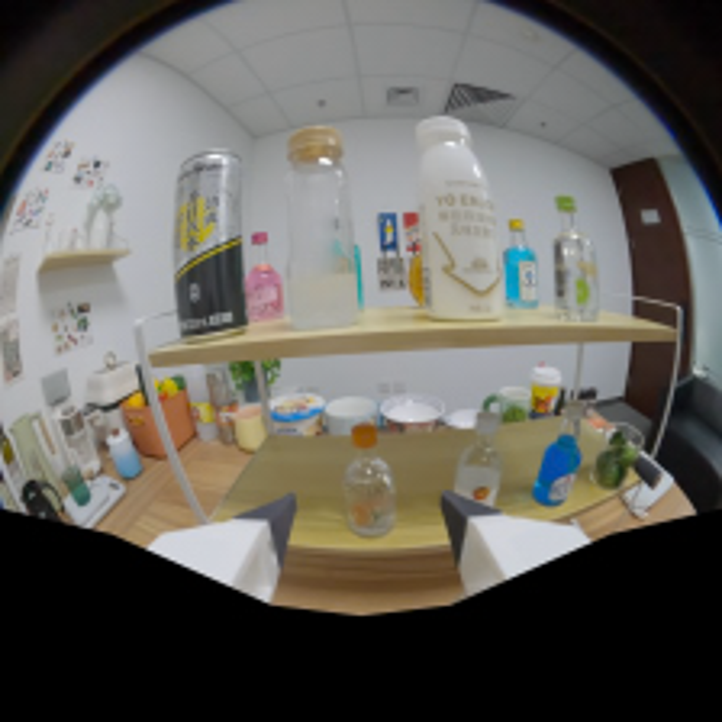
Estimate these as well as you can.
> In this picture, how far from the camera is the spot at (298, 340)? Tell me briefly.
Maybe 0.149 m.
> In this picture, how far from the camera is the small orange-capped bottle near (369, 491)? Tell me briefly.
Maybe 0.188 m.
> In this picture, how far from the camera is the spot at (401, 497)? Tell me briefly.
Maybe 0.248 m.
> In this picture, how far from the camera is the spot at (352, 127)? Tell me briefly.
Maybe 1.600 m.
